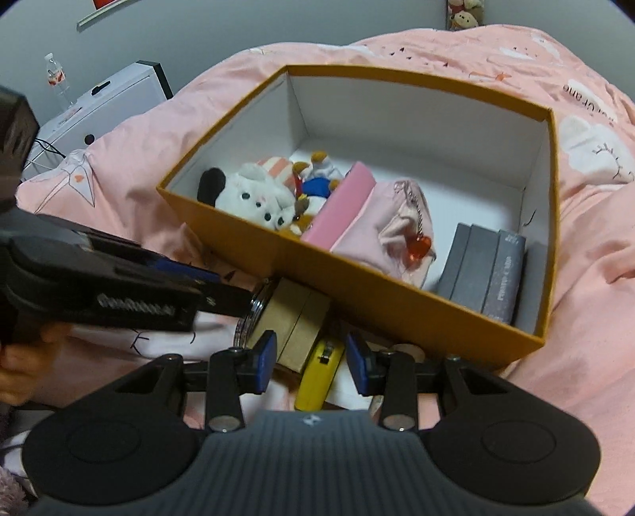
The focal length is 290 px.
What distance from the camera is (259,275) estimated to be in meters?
0.275

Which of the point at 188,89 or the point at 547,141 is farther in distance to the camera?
the point at 188,89

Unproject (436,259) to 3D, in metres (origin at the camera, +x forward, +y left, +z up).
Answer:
(0.257, -0.114, 0.006)

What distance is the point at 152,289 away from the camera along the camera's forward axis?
101 millimetres

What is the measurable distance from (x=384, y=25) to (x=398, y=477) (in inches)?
80.71

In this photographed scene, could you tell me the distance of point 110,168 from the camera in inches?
9.65

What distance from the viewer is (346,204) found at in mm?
225

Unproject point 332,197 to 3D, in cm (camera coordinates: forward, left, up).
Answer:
(22.6, -1.5, 5.4)

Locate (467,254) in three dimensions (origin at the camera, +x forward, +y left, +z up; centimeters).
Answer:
(18.1, -10.4, 0.8)

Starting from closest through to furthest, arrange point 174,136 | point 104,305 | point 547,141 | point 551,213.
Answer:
point 104,305
point 551,213
point 547,141
point 174,136

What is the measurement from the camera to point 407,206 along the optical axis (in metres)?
0.211

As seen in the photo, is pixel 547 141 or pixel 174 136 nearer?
pixel 547 141

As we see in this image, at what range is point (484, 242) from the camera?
0.182m

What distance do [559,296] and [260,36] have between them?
5.009 feet

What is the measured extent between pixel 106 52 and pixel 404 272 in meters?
1.390

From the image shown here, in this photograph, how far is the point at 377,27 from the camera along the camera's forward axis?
4.381 ft

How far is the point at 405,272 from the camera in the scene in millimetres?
228

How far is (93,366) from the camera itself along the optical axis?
0.181 m

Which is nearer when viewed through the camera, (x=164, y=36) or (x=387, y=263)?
(x=387, y=263)

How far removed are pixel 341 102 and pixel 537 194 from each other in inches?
9.33

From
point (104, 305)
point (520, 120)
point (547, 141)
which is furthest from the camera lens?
point (520, 120)

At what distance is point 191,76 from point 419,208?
1.336 metres

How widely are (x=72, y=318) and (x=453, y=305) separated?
6.21 inches
